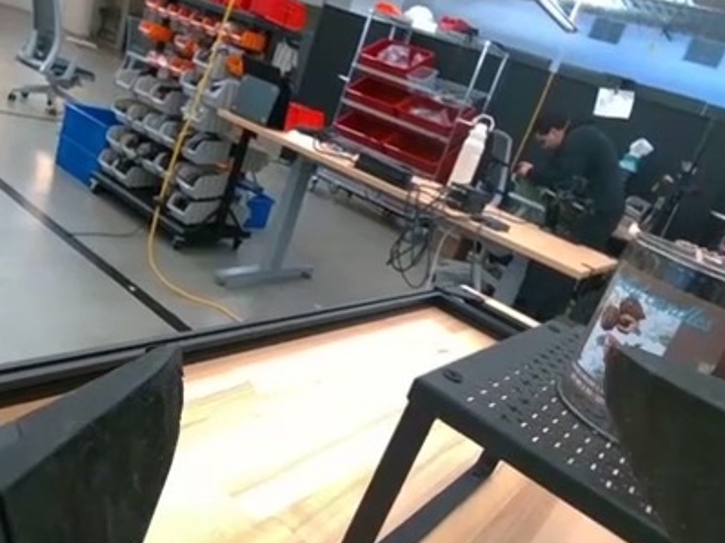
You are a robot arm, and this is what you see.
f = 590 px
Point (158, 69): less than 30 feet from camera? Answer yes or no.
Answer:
Yes
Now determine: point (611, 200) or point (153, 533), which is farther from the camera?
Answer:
Point (611, 200)
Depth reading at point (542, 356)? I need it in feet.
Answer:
1 foot
